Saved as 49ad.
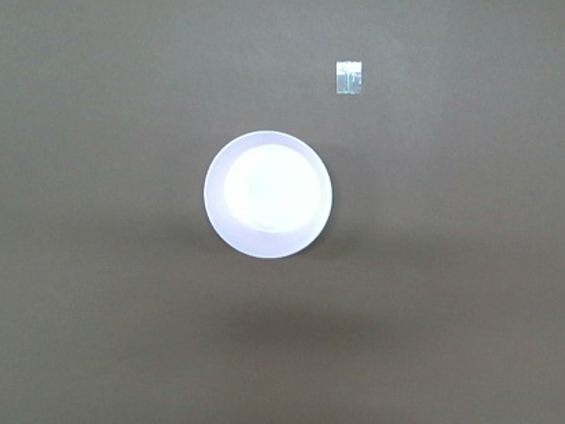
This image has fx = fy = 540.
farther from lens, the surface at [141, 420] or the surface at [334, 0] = surface at [141, 420]
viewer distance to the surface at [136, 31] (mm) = 543
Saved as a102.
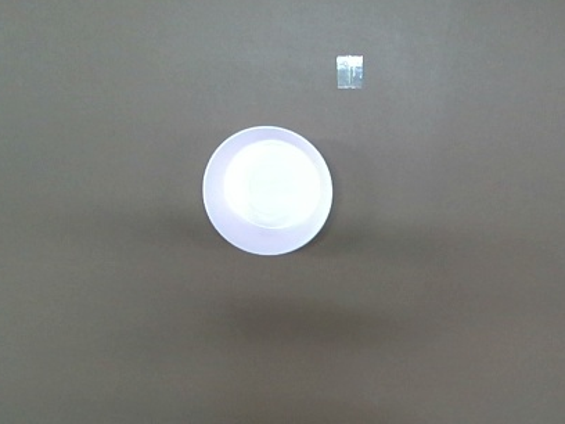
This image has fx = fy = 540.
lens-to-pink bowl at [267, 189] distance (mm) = 549
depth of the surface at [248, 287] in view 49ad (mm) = 573
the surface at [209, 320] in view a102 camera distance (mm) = 577
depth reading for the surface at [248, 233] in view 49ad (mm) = 550
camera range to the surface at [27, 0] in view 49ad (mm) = 547
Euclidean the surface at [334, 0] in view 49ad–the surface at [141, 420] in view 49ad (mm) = 489
